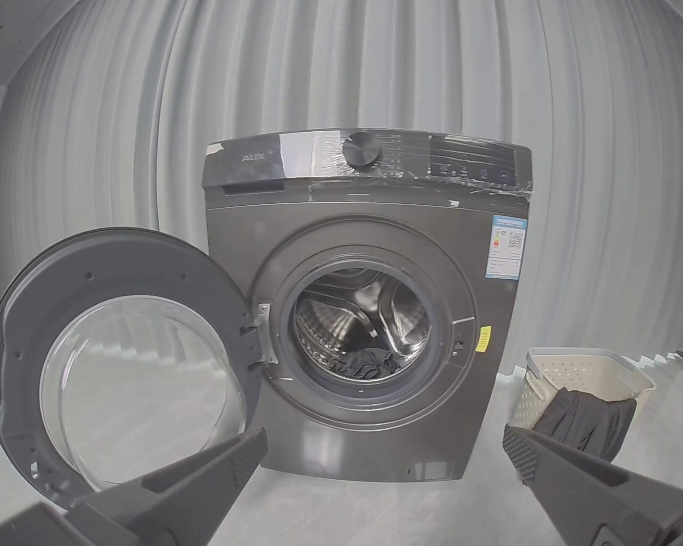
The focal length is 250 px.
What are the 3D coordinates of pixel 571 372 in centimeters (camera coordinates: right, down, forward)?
(77.0, 31.8, 58.3)

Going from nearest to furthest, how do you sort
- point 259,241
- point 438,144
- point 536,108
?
point 438,144, point 259,241, point 536,108

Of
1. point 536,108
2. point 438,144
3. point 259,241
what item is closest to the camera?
point 438,144

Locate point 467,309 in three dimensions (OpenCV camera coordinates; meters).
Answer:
(0.234, 0.066, 0.428)

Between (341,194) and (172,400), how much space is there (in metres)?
0.434

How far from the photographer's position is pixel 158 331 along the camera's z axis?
31.9cm

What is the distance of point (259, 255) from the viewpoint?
0.469m

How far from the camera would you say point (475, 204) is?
382 mm

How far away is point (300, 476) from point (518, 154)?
0.952 meters

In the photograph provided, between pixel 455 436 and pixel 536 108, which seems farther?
pixel 536 108

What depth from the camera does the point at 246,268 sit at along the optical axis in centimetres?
47.9

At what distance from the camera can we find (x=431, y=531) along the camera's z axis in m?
0.391

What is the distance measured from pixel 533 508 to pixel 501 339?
0.549 m

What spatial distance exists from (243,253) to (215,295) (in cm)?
11.0

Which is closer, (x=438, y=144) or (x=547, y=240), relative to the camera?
(x=438, y=144)

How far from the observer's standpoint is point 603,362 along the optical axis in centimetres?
53.6

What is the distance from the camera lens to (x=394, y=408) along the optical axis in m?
0.495

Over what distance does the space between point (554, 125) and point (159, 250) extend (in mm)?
1331

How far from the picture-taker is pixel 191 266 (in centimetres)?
35.5

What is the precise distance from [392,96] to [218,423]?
1085mm

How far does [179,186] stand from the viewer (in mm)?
1013

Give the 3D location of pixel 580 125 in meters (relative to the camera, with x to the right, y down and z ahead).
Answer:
(0.987, -0.695, 0.711)

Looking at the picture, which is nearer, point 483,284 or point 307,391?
point 483,284
